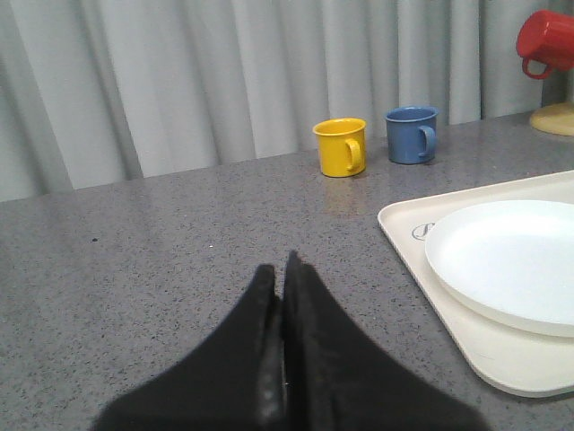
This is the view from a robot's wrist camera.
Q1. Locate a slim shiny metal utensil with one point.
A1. I don't see a slim shiny metal utensil.

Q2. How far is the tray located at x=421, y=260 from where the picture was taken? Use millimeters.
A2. 417 millimeters.

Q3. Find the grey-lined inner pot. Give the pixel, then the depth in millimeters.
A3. No grey-lined inner pot in view, so I can't say.

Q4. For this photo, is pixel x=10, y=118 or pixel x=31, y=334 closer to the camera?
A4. Pixel x=31, y=334.

